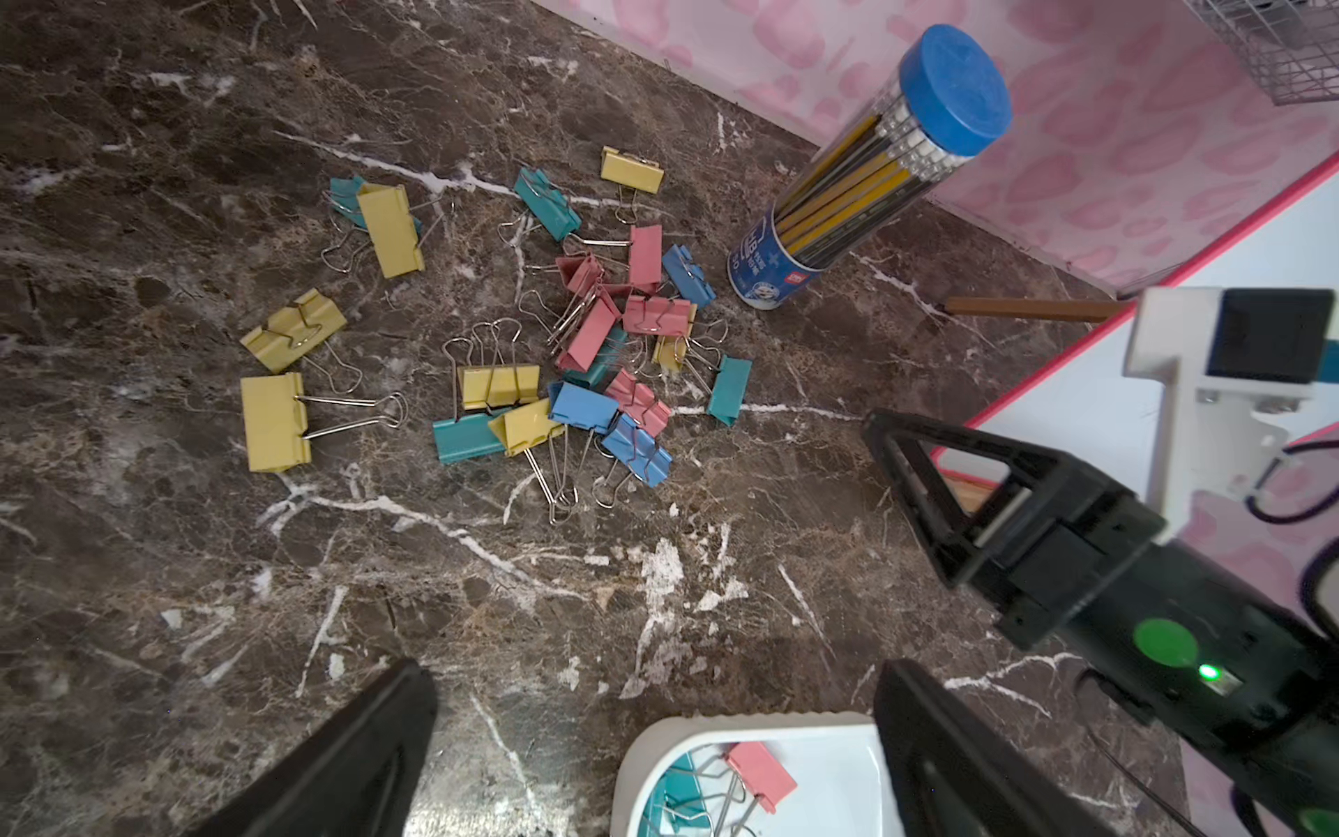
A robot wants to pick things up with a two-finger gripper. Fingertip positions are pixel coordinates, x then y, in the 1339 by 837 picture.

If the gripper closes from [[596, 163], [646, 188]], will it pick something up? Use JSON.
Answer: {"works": false, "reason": "finger_hits_object"}

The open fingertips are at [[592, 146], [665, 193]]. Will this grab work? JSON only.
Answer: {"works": true}

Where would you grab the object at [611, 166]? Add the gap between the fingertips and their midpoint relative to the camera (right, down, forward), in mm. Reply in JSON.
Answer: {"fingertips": [[580, 146], [676, 194]], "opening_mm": 90, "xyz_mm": [-21, -199, 406]}

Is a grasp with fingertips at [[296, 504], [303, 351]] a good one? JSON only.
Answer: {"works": false, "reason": "blocked"}

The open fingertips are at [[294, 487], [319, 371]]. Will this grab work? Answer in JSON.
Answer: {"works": true}

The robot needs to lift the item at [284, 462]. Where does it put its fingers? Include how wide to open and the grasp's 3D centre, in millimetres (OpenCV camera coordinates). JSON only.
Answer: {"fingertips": [[209, 444], [351, 404]], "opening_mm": 71, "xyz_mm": [-220, 3, 278]}

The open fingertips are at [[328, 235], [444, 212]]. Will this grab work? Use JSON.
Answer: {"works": true}

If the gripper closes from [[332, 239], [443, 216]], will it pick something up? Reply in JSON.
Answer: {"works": true}

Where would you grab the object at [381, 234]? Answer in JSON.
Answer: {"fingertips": [[350, 241], [432, 229]]}

